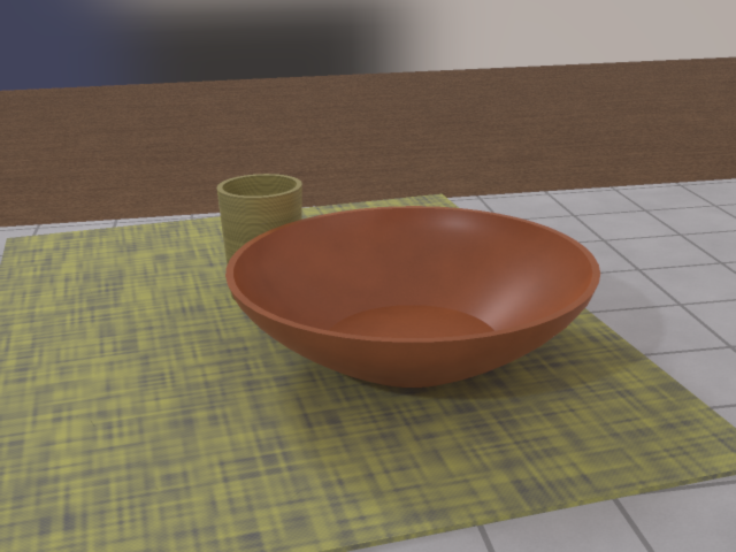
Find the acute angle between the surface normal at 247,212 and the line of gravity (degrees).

88

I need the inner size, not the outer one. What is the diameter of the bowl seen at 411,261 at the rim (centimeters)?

16.2

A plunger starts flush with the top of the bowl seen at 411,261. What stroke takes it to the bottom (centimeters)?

4.0

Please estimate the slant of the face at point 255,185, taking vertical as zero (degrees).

2

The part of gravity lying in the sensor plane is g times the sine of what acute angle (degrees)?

68

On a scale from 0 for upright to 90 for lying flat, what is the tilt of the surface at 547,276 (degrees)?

43

